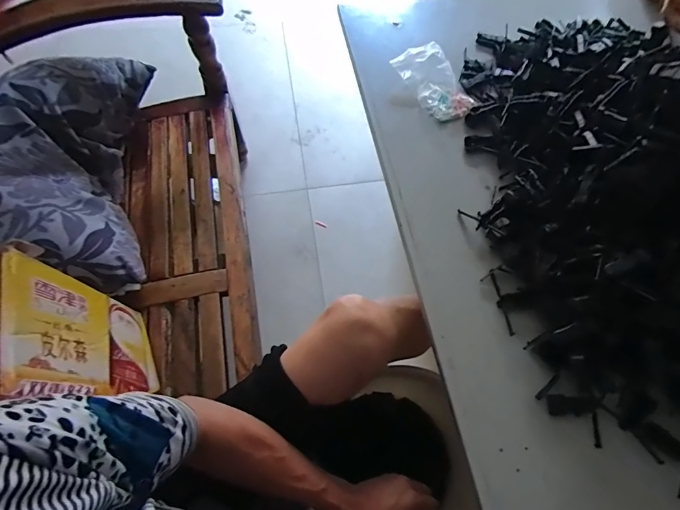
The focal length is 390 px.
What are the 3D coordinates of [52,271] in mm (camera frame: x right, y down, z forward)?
(-395, 23, 555)

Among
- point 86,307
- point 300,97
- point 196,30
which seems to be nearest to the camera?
point 86,307

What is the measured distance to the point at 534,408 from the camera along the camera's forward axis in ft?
1.356

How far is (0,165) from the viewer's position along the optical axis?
703 millimetres

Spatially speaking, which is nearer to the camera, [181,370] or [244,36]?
[181,370]

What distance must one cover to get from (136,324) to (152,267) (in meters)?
0.121

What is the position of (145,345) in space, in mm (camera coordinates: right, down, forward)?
(-337, 158, 694)

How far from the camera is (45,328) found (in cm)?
49.6

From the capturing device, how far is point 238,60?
4.792ft

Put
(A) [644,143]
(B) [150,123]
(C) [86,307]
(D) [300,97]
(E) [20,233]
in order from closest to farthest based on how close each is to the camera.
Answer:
1. (A) [644,143]
2. (C) [86,307]
3. (E) [20,233]
4. (B) [150,123]
5. (D) [300,97]

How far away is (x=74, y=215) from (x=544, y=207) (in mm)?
759

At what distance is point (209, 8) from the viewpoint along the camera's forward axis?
2.606 ft

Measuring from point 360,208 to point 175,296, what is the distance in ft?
2.119

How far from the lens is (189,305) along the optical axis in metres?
0.736

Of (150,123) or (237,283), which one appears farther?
(150,123)

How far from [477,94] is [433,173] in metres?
0.174

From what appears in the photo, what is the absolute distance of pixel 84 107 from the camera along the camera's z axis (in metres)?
0.788

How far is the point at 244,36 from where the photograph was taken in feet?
5.119

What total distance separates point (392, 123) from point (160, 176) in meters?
0.555

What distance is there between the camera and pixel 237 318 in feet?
2.395

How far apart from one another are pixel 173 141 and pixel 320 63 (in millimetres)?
783

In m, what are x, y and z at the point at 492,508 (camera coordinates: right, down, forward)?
(0.151, 0.250, 0.377)
